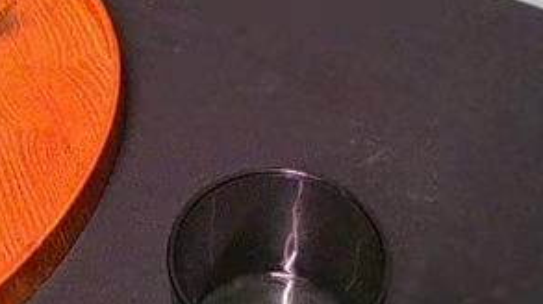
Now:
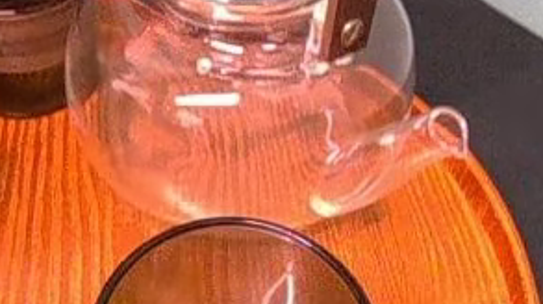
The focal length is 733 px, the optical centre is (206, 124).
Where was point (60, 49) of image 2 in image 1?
out of view
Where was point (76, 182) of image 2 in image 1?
out of view
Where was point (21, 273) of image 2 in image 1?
out of view
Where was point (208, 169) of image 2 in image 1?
out of view
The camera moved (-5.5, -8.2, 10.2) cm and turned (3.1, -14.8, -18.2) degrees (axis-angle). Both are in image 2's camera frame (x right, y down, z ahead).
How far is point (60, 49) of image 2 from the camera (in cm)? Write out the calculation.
Same point in image 1: out of view, so can't triangulate
Depth by eye ≈ 31.9 cm
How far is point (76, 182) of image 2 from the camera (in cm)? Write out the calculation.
Same point in image 1: out of view, so can't triangulate
Depth by eye ≈ 31.2 cm
